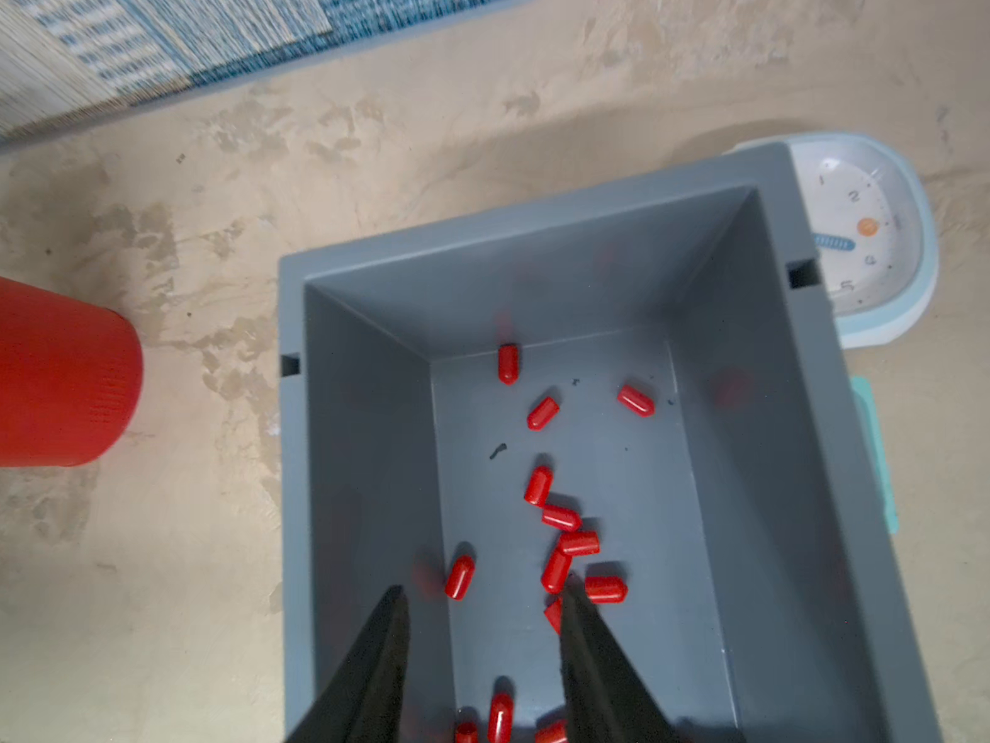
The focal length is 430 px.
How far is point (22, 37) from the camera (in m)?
0.310
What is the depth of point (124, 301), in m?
0.310
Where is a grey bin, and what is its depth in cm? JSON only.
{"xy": [649, 281], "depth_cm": 17.4}
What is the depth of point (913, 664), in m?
0.090
